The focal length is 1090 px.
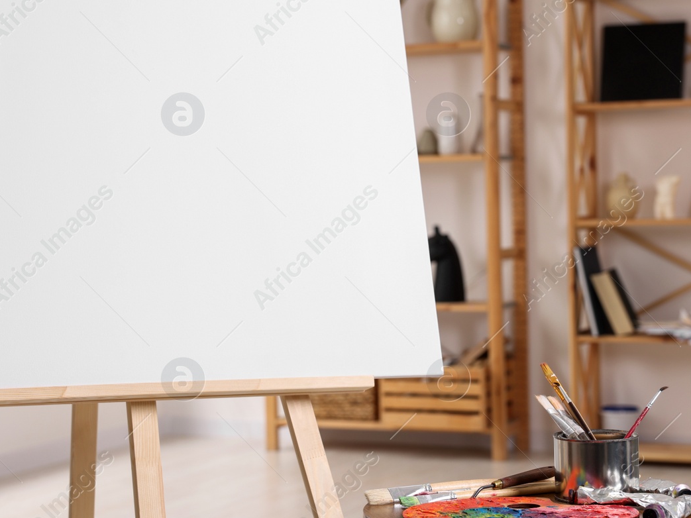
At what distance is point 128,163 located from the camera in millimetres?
1684

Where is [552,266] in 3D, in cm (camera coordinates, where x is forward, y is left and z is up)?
(421, -80, -3)

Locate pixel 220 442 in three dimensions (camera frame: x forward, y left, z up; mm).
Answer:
(4621, 530, -779)

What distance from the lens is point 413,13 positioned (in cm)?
437

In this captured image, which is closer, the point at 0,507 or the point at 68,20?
the point at 68,20

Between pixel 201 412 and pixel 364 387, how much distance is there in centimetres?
320

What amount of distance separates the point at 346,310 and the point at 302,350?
0.10 metres

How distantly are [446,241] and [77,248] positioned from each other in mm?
2609

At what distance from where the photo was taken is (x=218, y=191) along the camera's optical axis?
1.72 m

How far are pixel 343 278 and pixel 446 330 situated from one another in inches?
107

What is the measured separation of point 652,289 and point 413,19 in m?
1.41

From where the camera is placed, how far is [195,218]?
67.1 inches

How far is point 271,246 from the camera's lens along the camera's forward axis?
1714 millimetres

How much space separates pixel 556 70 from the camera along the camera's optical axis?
416cm

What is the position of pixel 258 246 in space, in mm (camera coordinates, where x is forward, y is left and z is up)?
(1711, 137, 20)

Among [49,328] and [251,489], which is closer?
[49,328]

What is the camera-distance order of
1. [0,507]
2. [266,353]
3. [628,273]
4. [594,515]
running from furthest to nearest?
[628,273] > [0,507] > [266,353] > [594,515]

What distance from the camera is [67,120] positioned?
66.1 inches

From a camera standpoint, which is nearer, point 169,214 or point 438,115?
point 169,214

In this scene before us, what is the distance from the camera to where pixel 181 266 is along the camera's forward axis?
168cm

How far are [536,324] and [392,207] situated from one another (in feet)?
8.42

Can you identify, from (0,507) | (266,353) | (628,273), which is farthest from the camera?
(628,273)

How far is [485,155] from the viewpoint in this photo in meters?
3.98
